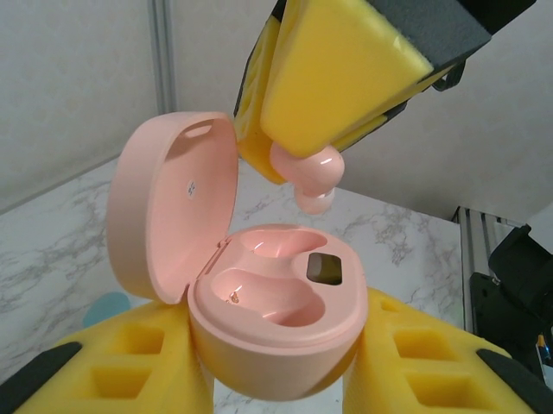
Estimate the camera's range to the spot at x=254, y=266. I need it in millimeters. 87 mm
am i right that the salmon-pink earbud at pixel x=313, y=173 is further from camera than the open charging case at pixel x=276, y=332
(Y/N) Y
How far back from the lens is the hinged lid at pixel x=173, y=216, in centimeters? 8.3 cm
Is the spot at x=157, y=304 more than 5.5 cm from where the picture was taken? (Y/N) Y
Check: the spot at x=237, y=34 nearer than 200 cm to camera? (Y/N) Y
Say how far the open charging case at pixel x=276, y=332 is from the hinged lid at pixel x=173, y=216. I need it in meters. 0.038 m
